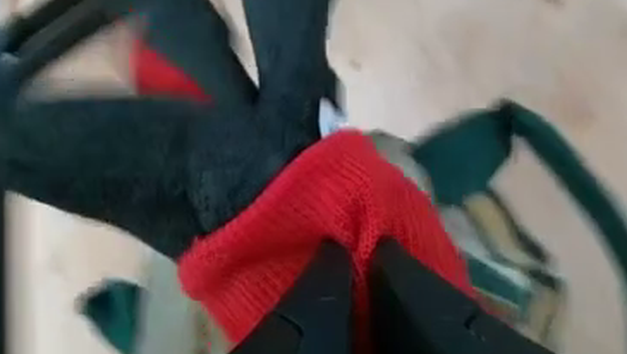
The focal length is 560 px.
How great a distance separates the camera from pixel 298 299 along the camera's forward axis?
78 millimetres

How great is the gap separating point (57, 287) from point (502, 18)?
0.374 metres

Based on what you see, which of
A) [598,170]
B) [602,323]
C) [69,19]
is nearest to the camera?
[602,323]

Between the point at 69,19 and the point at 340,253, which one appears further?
the point at 69,19

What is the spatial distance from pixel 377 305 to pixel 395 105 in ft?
0.921

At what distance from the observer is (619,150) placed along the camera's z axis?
290 millimetres

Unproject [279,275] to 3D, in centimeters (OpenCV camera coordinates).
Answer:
(-0.7, 1.8, 10.5)

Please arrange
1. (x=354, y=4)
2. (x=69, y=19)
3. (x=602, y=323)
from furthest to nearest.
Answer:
(x=69, y=19) > (x=354, y=4) > (x=602, y=323)

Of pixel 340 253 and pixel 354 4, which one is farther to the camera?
pixel 354 4

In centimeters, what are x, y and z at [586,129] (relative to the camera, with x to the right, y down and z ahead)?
(14.6, -2.5, 30.1)

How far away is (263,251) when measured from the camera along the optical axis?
104 mm

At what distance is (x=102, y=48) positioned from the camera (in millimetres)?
516

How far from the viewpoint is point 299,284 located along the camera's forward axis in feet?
0.275

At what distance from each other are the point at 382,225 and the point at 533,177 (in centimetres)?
22.8

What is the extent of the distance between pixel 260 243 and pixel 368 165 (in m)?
0.025

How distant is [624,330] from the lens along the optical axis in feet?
0.853

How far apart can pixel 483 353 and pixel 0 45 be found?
0.628 m

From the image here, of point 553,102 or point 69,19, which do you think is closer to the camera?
point 553,102

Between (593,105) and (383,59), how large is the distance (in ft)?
0.436

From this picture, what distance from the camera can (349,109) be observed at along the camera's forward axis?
37.3 centimetres

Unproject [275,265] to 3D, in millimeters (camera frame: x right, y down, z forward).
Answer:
(-7, 17, 105)

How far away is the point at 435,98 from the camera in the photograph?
1.139 feet

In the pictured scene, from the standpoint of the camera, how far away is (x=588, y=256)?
278 millimetres
